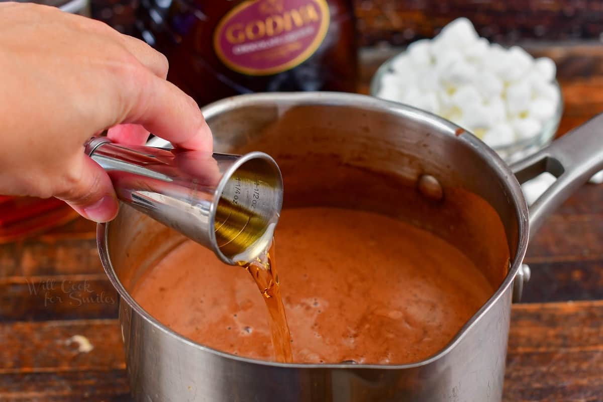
what depth is the spot at pixel (x=203, y=226) at
In cm, please. Answer: Looks like 37.7 cm.
what depth is the glass bowl near (x=505, y=149) at
In cm, please. Answer: Looks like 57.3 cm.
what depth is the pot rim near (x=365, y=104) at
In cm, please. Answer: Looks like 49.1 cm.
what depth is the pile of marshmallow near (x=476, y=85) at
In cm, please. Answer: Looks like 60.1 cm.
what depth is the spot at pixel (x=29, y=228) at
In cm, please. Answer: Looks like 58.0 cm.
